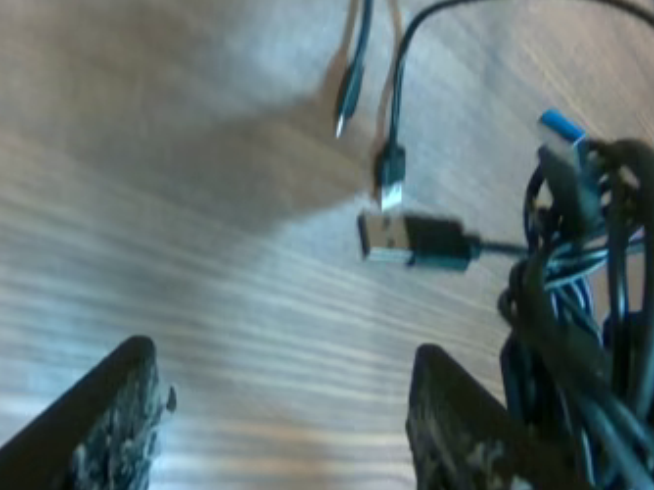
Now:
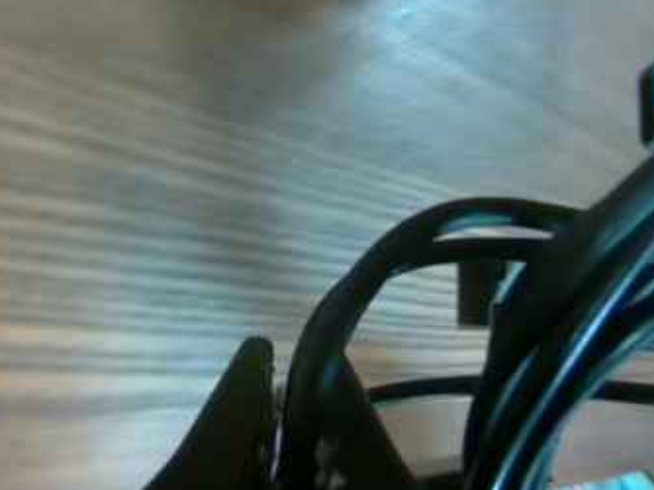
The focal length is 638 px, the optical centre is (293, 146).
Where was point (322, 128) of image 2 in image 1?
[282, 230]
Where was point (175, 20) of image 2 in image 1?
[185, 142]
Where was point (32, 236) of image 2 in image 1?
[42, 315]
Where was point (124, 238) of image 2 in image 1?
[115, 319]
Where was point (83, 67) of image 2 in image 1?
[111, 175]
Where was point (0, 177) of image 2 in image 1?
[29, 262]
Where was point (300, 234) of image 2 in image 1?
[255, 320]
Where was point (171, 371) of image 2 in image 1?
hidden
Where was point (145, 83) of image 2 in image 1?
[155, 189]
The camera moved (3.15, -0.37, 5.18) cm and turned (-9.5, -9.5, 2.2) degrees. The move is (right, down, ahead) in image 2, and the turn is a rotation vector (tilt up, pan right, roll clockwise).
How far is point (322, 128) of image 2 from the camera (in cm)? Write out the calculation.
Match in image 1: (282, 230)
Lens distortion: small
With the camera's turn undone = (282, 230) rotated by (9.5, 9.5, -2.2) degrees = (390, 122)
Shift in x = 390 - 322 = 68 px
Pixels from centre = 390 - 293 = 97 px
Depth = (focal length · move right - pixels from centre · move ahead) / shift = (638 · 3.15 - 97 · 5.18) / 68 = (2009.7 - 502.46) / 68 = 1507.24 / 68 = 22.2 cm
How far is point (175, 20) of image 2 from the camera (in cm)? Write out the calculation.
Match in image 1: (185, 142)
Lens distortion: small
With the camera's turn undone = (185, 142) rotated by (9.5, 9.5, -2.2) degrees = (289, 38)
Shift in x = 289 - 175 = 114 px
Pixels from centre = 289 - 293 = -4 px
Depth = (focal length · move right - pixels from centre · move ahead) / shift = (638 · 3.15 - (-4) · 5.18) / 114 = (2009.7 - (-20.72)) / 114 = 2030.42 / 114 = 17.8 cm
